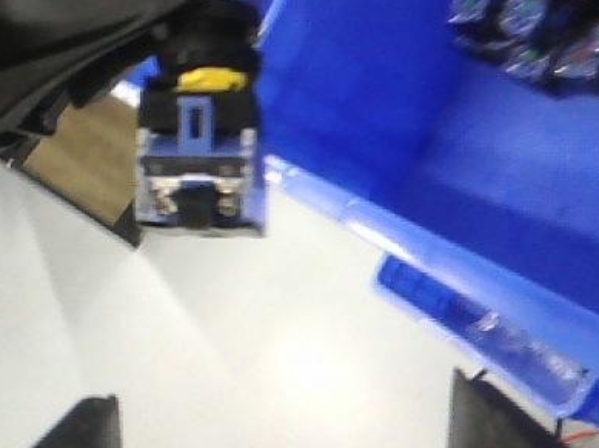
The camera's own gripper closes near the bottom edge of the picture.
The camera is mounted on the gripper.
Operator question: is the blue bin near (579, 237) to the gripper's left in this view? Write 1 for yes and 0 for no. 0
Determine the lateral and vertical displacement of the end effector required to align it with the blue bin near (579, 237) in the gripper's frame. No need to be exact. 17 cm to the right, 8 cm down.
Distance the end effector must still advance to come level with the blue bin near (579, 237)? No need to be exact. 31 cm.
